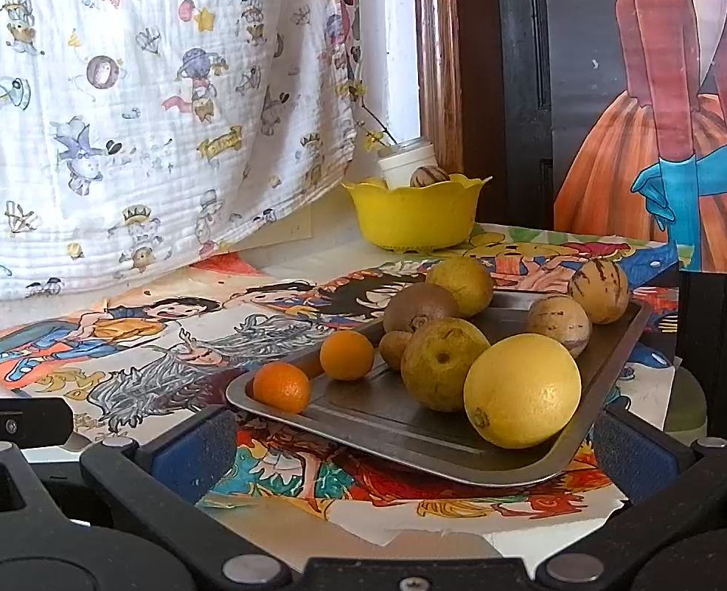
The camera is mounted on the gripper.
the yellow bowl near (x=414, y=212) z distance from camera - 0.73 m
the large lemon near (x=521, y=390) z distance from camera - 0.24 m
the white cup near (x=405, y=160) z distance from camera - 0.75 m
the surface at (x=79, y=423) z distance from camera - 0.27 m
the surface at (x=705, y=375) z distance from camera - 0.95 m
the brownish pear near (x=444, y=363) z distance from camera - 0.28 m
